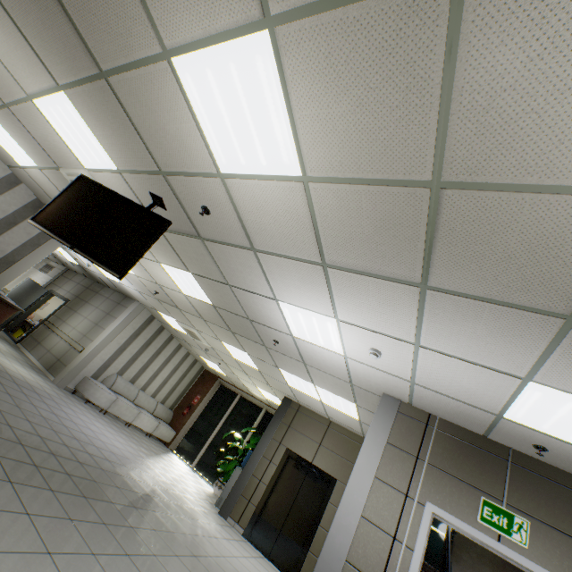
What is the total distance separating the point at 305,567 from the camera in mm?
6133

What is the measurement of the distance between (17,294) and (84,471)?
11.6 meters

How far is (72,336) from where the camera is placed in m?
9.80

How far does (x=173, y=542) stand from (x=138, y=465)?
117 inches

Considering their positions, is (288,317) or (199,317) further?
(199,317)

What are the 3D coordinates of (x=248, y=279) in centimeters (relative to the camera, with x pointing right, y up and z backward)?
(-56, 10, -429)

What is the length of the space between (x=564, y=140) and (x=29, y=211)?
380 inches

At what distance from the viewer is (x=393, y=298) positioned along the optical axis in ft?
9.50

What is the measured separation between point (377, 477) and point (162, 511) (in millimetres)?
3649

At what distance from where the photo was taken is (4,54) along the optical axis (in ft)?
11.0

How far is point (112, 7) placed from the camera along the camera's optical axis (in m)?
2.17

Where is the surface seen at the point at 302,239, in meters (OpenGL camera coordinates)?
(0.17, 0.49, -2.97)

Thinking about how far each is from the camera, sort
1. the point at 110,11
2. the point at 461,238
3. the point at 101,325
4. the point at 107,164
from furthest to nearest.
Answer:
the point at 101,325 → the point at 107,164 → the point at 110,11 → the point at 461,238

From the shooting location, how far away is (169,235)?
4645 mm

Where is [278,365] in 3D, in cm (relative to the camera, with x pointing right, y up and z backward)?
(-18, -190, -681)

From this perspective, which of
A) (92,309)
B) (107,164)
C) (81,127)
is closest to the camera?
(81,127)

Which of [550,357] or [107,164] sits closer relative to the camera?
[550,357]

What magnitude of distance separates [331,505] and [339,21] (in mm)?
8428

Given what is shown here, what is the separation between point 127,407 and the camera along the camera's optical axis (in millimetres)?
9594

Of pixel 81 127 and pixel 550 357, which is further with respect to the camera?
pixel 81 127

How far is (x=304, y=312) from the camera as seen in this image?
163 inches

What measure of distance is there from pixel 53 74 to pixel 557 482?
7582mm

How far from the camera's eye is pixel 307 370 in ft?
19.6
